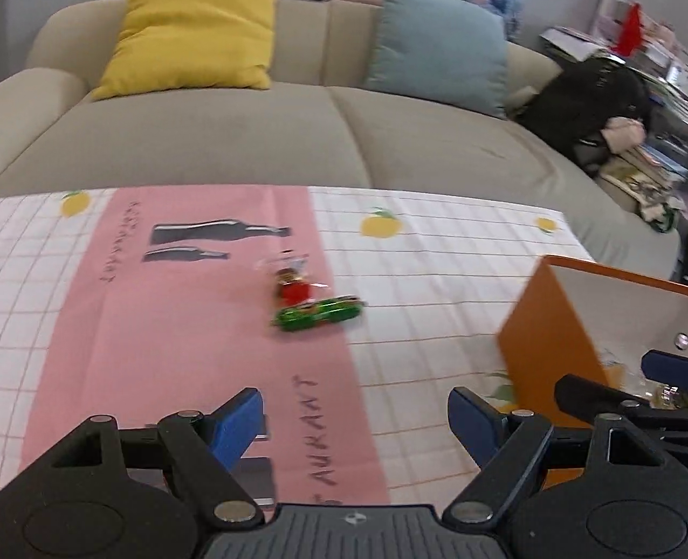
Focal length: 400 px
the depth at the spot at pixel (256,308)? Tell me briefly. Around 388 millimeters.
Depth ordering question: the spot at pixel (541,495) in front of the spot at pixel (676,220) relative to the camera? yes
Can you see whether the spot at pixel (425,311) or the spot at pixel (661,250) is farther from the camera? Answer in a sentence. I think the spot at pixel (661,250).
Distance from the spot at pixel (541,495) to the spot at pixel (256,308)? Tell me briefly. About 352 millimeters.
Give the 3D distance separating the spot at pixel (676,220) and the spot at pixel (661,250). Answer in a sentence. It's about 126 millimeters.
